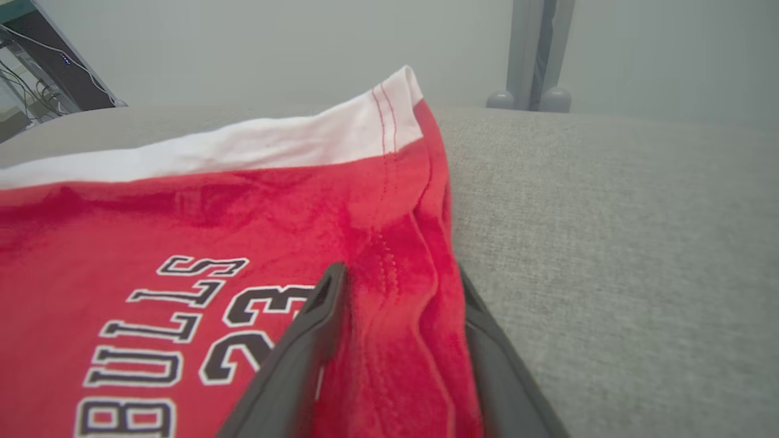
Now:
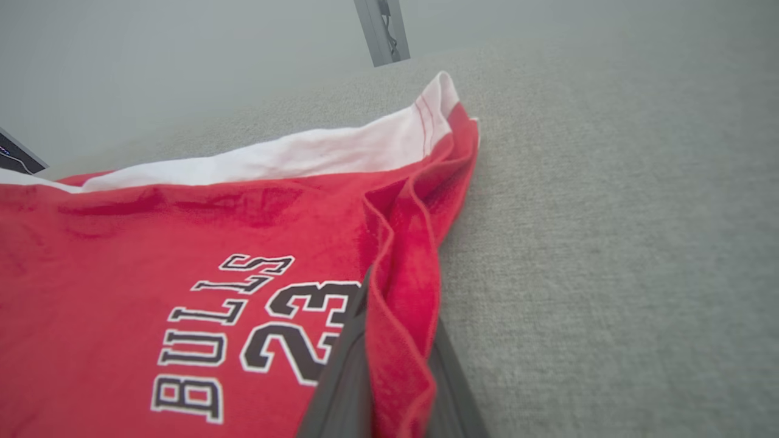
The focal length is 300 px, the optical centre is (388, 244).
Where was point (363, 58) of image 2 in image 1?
[502, 53]
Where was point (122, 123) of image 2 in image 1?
[196, 64]
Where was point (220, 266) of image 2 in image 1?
moved
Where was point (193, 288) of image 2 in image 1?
moved
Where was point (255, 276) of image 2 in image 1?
moved
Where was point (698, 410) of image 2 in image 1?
out of view
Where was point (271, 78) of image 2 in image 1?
[376, 52]
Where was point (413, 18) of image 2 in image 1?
[594, 16]
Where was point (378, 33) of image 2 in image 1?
[536, 25]
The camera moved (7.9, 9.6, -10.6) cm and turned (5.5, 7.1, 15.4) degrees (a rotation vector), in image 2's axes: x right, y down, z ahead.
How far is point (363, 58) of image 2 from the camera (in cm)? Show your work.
Match in image 1: (502, 53)
Lens distortion: small
Without the rotation = (502, 53) rotated by (-5.5, -7.1, -15.4) degrees = (411, 79)
Disparity in x = 411 − 363 = 48 px
Pixels from centre = 411 − 388 = 23 px
Depth = (focal length × move right − pixels from centre × move ahead) / disparity = (300 × 7.9 − 23 × (-10.6)) / 48 = (2370 − (-243.8)) / 48 = 2613.8 / 48 = 54.5 cm
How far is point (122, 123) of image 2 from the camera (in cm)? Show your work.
Match in image 1: (196, 64)
Lens distortion: too large to triangulate
Depth ≈ 67.0 cm
